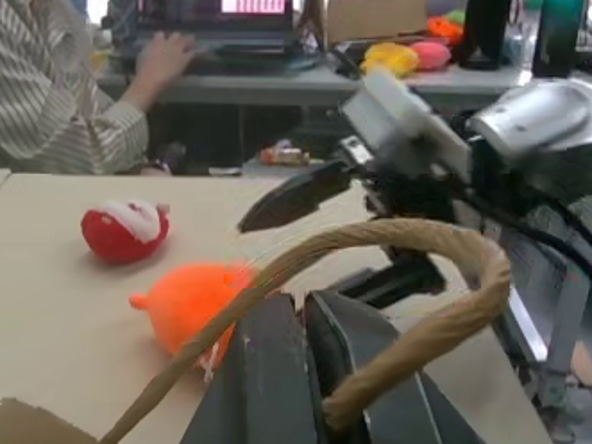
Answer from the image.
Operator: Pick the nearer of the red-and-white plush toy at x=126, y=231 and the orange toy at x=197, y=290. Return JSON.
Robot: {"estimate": "orange toy"}
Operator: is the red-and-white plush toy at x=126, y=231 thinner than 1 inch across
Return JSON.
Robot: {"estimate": false}
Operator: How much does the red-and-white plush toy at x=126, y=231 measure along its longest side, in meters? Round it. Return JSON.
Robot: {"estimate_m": 0.07}
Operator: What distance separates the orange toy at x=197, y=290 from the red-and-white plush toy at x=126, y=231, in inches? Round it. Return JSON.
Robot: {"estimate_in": 5}
